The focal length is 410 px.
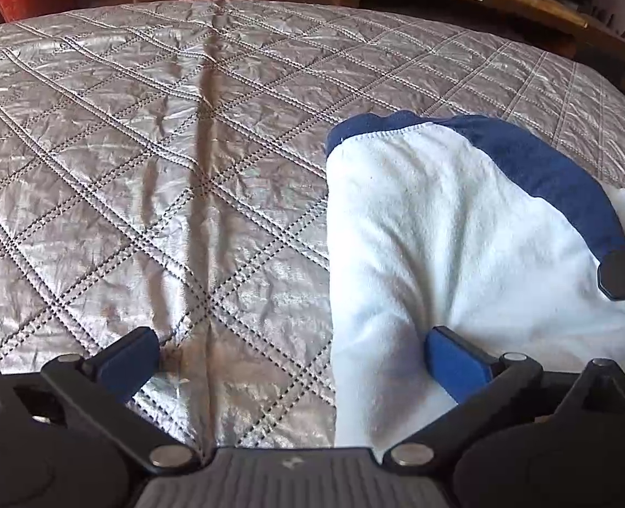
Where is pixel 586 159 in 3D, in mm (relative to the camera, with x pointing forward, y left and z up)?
(356, -294, 96)

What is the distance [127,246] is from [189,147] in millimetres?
91

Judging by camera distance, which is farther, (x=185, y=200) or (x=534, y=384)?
(x=185, y=200)

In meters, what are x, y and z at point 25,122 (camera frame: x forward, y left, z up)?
(0.268, 0.241, 0.110)

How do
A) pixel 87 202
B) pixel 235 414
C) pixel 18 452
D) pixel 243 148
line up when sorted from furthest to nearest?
pixel 243 148, pixel 87 202, pixel 235 414, pixel 18 452

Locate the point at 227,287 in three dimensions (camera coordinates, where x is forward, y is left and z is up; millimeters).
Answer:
(203, 43, -17)

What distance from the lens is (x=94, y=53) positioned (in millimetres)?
349

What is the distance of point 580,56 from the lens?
1046 mm

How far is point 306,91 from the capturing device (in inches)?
13.14

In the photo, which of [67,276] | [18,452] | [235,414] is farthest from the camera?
[67,276]

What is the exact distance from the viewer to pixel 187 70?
1.103 feet

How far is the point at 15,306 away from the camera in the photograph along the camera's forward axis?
0.174 metres

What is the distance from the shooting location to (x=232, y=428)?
15.9 cm

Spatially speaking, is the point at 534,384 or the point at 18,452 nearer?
the point at 18,452

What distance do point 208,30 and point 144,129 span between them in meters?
0.206

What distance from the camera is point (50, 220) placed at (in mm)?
212

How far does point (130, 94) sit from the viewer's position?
0.305 meters

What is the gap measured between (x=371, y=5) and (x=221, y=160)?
855mm

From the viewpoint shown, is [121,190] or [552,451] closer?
[552,451]

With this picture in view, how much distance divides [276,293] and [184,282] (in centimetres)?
4.7

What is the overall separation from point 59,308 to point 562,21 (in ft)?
4.475

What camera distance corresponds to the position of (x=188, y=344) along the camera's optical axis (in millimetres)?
179

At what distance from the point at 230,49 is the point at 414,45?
233 mm
